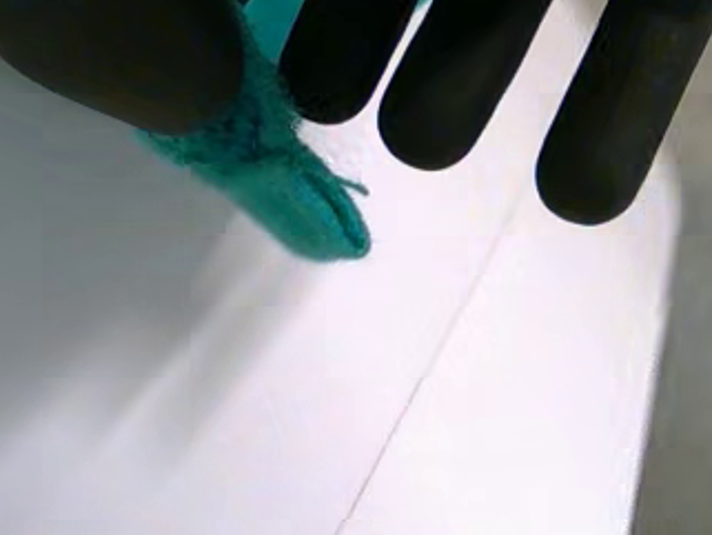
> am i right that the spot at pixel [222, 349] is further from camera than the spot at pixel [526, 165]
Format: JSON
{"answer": false}
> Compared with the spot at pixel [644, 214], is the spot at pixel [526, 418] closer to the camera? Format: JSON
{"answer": true}
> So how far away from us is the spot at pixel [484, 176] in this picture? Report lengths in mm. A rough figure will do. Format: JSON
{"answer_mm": 390}
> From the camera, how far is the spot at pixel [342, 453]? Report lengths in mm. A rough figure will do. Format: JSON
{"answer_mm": 260}
